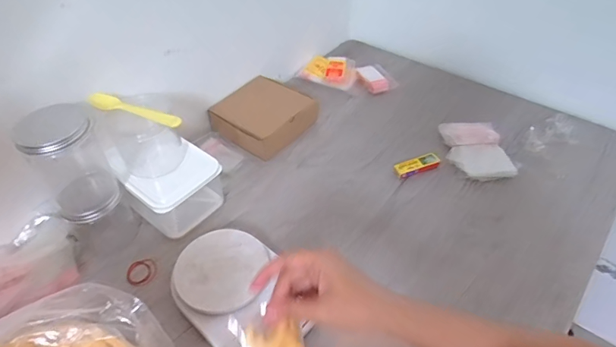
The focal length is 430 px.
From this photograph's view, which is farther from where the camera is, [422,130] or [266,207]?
[422,130]

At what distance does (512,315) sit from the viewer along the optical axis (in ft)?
2.001

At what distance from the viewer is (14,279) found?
0.594 meters

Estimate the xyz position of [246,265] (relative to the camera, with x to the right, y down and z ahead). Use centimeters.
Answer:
(-8.9, 13.1, 60.9)

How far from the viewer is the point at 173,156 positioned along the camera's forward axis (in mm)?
696

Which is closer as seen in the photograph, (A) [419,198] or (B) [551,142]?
(A) [419,198]

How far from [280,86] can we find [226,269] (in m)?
0.432

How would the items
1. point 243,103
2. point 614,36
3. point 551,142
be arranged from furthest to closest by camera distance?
point 243,103
point 551,142
point 614,36

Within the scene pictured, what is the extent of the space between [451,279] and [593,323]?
32.60 inches

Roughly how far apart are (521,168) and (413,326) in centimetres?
53.3

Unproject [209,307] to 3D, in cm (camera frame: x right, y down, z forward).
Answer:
(-13.2, 18.0, 57.2)

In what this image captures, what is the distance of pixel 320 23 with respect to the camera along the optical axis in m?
1.219

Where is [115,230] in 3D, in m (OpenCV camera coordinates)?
(-0.325, 0.096, 0.711)

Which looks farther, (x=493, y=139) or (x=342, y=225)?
(x=493, y=139)

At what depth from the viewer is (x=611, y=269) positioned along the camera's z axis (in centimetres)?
106.9

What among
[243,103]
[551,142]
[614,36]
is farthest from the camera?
[243,103]

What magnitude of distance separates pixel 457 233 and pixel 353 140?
284 millimetres

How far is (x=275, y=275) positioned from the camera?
0.373 metres

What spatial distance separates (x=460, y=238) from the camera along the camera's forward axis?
682 mm

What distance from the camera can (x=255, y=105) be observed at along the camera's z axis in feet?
2.972

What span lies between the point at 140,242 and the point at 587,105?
33.41 inches

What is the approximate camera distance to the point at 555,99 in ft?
2.868

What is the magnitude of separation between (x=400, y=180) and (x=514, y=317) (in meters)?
0.274
